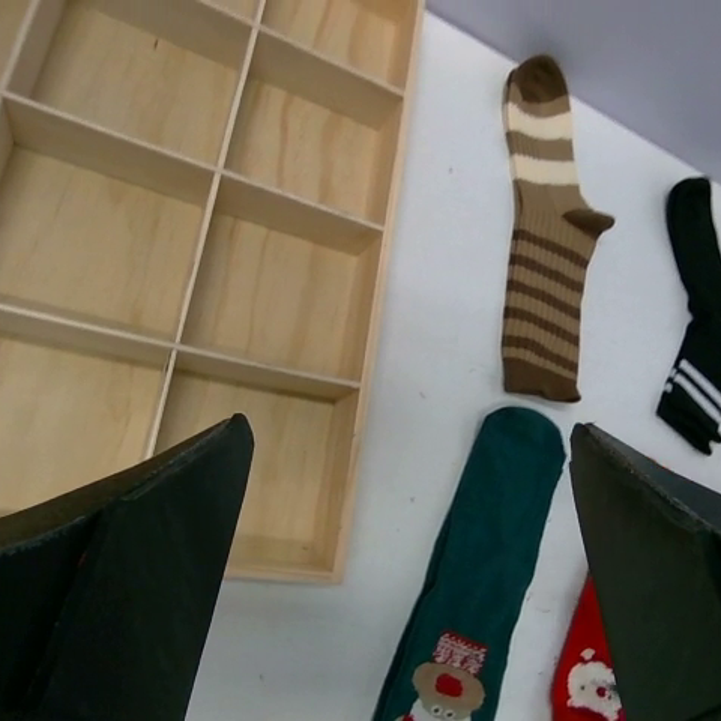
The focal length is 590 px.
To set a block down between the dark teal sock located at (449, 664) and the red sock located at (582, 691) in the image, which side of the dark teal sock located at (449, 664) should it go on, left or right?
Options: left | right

right

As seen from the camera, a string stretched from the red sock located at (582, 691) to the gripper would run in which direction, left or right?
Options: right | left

left

